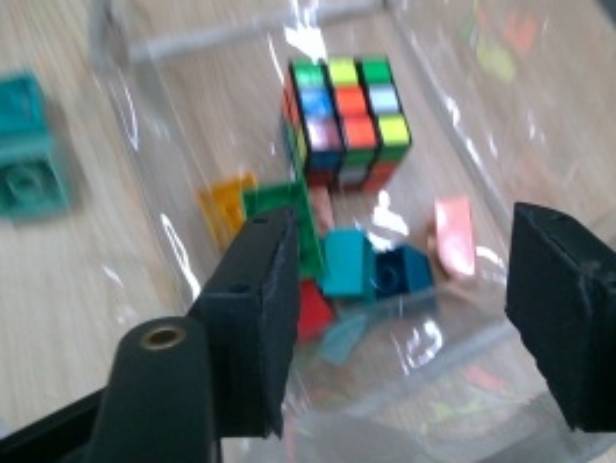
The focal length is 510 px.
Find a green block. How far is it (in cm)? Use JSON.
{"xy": [261, 194], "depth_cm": 24.9}
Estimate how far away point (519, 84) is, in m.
0.368
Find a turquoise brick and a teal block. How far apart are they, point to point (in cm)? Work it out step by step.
Turquoise brick: at (3, 101), depth ≈ 25.8 cm
Teal block: at (22, 166), depth ≈ 24.4 cm
Difference in the image plane ≈ 3.9 cm
Depth difference = 25.8 - 24.4 = 1.4 cm
Distance = sqrt(difference in the image plane^2 + depth difference^2) = sqrt(3.9^2 + 1.4^2) = 4.1 cm
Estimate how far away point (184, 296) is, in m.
0.261
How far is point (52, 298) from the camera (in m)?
0.246
